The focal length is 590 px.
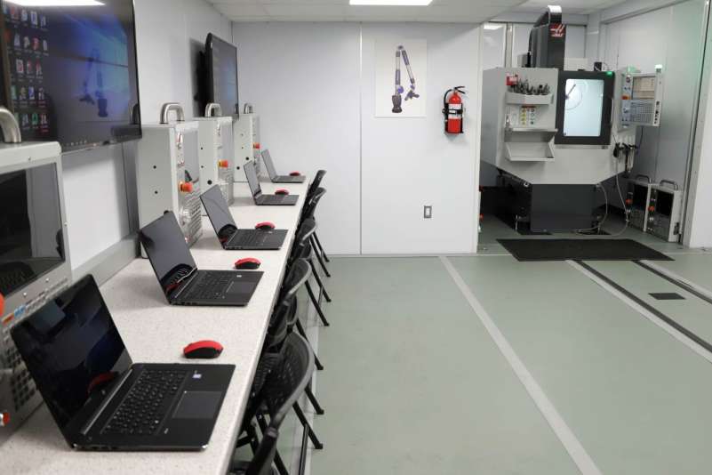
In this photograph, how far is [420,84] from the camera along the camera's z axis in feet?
18.6

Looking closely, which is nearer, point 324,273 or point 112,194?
point 112,194

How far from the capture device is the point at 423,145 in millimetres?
5789

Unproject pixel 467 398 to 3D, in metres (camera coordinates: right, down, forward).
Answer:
(0.58, 0.84, 3.09)

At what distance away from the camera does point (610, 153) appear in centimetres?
658

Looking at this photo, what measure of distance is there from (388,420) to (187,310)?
1214 millimetres

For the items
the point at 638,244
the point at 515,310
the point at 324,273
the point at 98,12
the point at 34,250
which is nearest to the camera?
the point at 34,250

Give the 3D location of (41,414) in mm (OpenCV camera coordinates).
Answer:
(-781, 438, 1474)

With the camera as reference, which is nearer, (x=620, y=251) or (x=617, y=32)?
(x=620, y=251)

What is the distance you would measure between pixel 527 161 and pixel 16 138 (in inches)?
227

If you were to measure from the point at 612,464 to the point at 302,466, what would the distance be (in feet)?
4.36

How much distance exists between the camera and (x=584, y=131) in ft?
21.6

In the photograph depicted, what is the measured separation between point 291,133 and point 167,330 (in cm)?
401

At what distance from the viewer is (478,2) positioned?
459cm

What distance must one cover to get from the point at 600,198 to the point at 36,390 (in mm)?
7970

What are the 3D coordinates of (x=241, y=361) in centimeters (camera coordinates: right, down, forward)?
(-34, 37, 177)

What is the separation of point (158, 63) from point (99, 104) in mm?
996

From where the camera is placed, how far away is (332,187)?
19.2 feet

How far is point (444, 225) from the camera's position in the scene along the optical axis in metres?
5.95

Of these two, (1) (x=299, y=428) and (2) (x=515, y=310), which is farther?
(2) (x=515, y=310)

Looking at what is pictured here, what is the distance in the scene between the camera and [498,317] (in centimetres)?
423

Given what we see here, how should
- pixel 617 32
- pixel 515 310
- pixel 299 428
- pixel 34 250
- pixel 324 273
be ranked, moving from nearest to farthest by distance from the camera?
pixel 34 250 → pixel 299 428 → pixel 515 310 → pixel 324 273 → pixel 617 32

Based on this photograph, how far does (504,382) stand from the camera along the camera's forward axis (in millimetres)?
3260
